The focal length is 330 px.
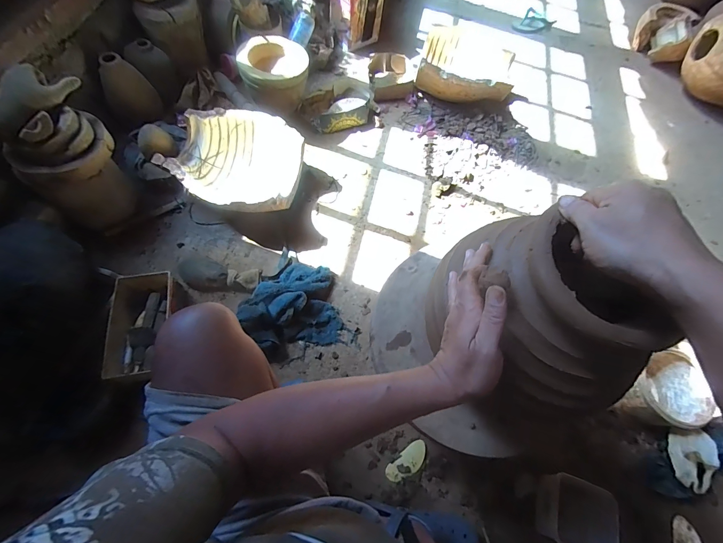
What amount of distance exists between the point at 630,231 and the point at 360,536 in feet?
1.285

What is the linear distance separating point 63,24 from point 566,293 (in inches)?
49.28

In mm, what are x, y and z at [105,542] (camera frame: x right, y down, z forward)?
(-145, 154, 189)

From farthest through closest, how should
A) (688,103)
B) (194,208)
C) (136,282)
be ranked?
1. (688,103)
2. (194,208)
3. (136,282)

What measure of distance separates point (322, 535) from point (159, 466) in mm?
167

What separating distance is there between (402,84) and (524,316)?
1178 millimetres

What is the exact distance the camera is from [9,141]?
2.170 ft

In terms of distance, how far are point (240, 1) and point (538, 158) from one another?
1108 millimetres

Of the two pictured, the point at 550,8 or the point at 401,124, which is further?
the point at 550,8

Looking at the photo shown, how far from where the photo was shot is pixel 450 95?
45.32 inches

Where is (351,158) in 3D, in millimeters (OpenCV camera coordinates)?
(-35, -380, 1119)

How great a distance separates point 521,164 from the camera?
1168mm

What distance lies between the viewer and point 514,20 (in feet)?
4.969

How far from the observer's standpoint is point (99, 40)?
921 mm

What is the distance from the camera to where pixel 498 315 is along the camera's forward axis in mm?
320

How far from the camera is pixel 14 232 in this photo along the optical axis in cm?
69.0

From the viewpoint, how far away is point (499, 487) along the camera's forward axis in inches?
29.96

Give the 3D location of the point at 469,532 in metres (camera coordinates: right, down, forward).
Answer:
(0.221, 0.534, 0.679)

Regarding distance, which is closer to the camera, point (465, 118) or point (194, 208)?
point (194, 208)

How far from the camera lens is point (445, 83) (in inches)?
44.05

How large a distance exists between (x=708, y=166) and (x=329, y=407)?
173.9cm

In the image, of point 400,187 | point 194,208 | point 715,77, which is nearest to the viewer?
point 194,208

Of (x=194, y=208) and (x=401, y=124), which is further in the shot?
(x=401, y=124)
